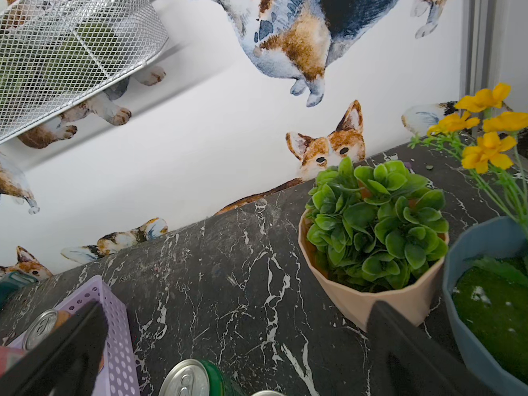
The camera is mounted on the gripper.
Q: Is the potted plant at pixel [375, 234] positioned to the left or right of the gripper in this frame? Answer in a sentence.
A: Measured against the claw, the potted plant at pixel [375, 234] lies right.
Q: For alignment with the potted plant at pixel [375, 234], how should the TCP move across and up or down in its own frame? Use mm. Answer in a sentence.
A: Move the gripper 121 millimetres to the right and 71 millimetres down.
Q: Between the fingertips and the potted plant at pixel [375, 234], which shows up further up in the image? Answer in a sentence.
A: The potted plant at pixel [375, 234] is further up in the image.
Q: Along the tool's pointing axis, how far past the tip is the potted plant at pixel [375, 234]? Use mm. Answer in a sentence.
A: Only counting the approach direction, the potted plant at pixel [375, 234] is forward of the fingertip plane by 122 millimetres.
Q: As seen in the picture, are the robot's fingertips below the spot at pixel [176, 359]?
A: No.
